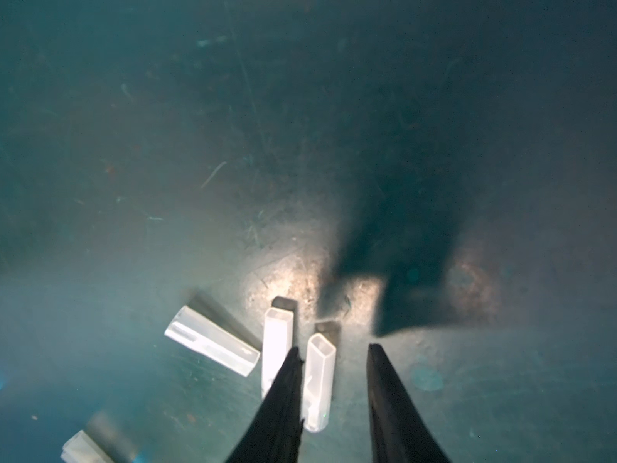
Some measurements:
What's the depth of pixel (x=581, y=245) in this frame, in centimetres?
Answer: Around 6.7 centimetres.
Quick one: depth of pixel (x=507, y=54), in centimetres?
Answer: Around 5.6 centimetres.
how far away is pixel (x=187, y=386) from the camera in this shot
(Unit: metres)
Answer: Around 0.151 metres.
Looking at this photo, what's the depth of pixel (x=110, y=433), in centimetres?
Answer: Around 20.2 centimetres.
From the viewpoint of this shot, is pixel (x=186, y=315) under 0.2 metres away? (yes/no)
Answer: Yes.
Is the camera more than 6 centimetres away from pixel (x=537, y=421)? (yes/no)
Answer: Yes.
